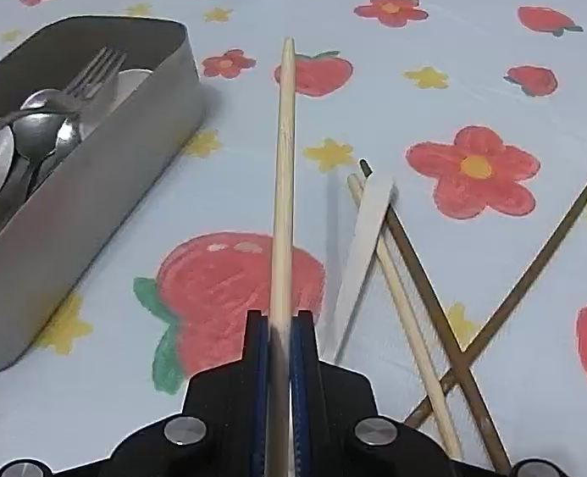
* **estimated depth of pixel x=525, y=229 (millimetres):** 226
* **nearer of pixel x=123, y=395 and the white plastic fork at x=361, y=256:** pixel x=123, y=395
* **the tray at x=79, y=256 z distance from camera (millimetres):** 225
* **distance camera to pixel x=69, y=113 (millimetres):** 281
